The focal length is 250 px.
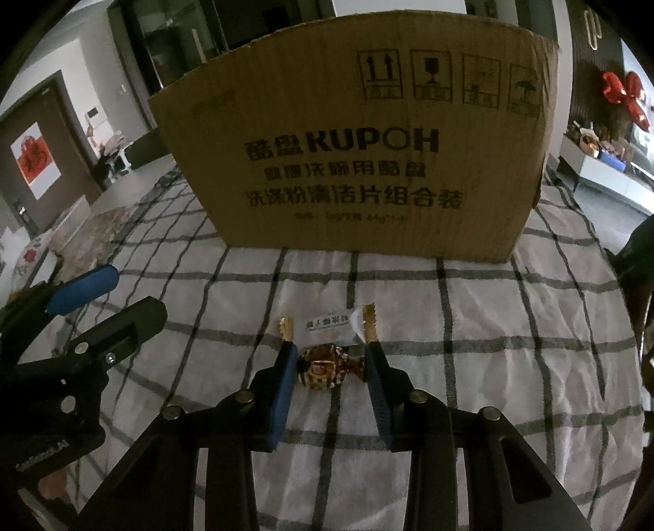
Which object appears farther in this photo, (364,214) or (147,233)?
(147,233)

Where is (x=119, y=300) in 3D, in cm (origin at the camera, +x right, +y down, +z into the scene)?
(-24.0, 2.2, 21.2)

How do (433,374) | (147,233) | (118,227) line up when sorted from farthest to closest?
(118,227)
(147,233)
(433,374)

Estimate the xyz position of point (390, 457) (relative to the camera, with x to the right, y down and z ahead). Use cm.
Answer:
(2.9, 8.6, 9.8)

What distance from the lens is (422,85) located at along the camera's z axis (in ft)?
0.251

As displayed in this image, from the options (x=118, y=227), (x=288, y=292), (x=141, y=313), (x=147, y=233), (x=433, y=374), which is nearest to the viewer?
(x=141, y=313)

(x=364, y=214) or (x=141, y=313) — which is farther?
(x=364, y=214)

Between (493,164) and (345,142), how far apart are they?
0.075 meters

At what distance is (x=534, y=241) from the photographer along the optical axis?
15.6cm

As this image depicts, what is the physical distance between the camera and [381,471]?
9.5cm

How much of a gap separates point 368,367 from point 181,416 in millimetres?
78

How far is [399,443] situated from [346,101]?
5.26 inches

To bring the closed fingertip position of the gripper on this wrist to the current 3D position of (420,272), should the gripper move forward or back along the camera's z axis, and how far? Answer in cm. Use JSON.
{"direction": "forward", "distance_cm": 3.3}

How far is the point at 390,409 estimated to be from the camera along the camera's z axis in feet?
0.235

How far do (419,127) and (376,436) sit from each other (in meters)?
0.148

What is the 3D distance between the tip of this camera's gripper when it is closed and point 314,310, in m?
0.037

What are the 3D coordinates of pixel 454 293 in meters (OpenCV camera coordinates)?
(0.078, 0.008, 0.147)

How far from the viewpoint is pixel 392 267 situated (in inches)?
6.67

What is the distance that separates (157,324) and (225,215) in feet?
0.358

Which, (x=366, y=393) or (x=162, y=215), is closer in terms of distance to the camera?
(x=366, y=393)

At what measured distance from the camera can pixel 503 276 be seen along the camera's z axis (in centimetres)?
14.6

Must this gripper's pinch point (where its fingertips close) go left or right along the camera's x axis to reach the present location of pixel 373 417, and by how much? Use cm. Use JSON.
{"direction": "right", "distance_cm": 2.0}

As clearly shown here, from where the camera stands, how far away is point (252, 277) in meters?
0.189

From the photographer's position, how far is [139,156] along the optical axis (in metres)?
0.702

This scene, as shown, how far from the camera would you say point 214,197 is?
165mm

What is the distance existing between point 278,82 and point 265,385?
0.131m

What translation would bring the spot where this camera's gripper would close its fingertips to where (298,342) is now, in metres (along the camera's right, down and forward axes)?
(-0.020, -0.001, 0.011)
